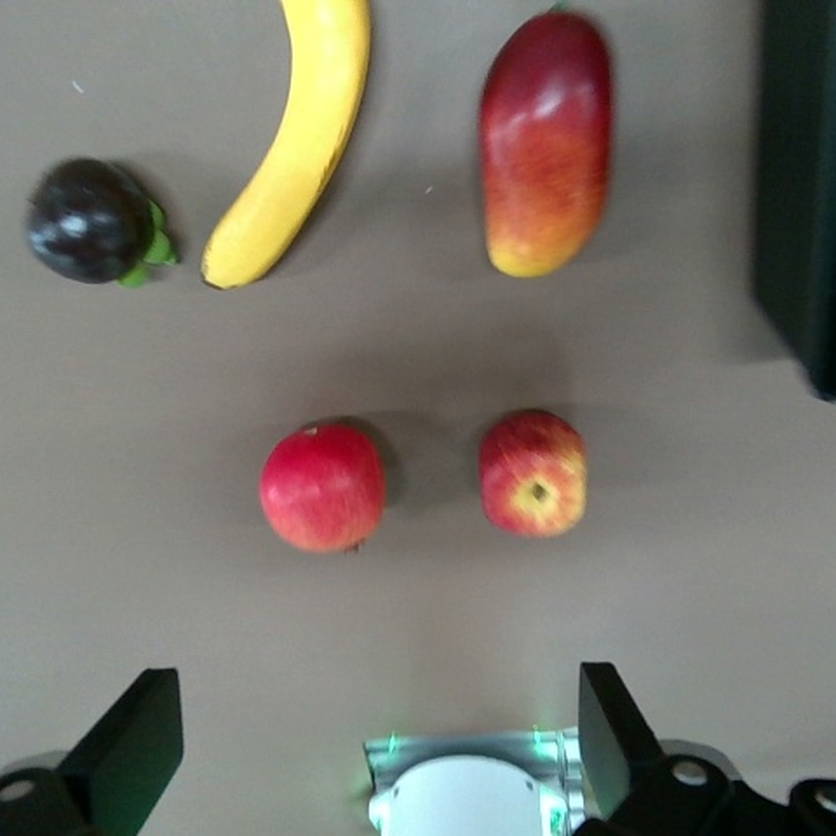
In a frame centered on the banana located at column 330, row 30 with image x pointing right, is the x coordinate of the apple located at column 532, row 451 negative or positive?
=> Positive.
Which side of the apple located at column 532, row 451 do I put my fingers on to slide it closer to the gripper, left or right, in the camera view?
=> Right.
